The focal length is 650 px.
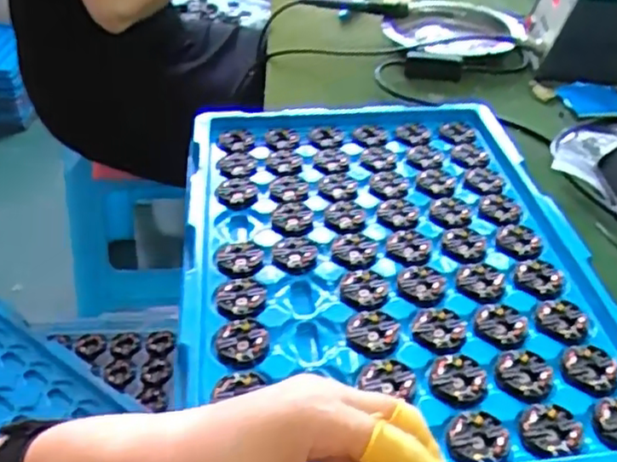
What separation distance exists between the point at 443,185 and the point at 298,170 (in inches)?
4.69

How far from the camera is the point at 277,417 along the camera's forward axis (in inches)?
10.45

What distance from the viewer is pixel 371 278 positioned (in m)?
0.437

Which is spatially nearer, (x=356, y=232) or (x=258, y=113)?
(x=356, y=232)

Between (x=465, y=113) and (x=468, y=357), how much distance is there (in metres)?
0.292

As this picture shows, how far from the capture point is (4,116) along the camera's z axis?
232.5 cm

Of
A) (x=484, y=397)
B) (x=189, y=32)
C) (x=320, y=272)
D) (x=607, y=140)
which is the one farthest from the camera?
(x=189, y=32)

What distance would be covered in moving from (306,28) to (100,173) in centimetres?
51.5

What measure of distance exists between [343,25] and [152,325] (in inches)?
18.21

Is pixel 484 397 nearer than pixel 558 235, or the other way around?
pixel 484 397

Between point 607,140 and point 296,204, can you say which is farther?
point 607,140

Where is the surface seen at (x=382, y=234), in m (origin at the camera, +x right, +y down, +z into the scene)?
(0.054, 0.002, 0.478)

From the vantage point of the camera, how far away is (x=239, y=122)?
0.586m

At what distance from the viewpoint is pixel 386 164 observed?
1.802 feet

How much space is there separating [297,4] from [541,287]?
0.559m

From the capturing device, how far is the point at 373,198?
512 mm

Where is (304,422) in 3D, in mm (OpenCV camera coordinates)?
(-1, 76, 263)

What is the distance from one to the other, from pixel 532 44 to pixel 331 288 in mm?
448

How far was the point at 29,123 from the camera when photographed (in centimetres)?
236.4

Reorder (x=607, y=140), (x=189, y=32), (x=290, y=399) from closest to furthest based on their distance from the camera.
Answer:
(x=290, y=399) → (x=607, y=140) → (x=189, y=32)

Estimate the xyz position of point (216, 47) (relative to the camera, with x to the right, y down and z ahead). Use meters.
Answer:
(-0.175, -0.353, 1.235)

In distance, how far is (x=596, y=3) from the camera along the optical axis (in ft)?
2.226

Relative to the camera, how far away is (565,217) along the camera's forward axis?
49.6 centimetres
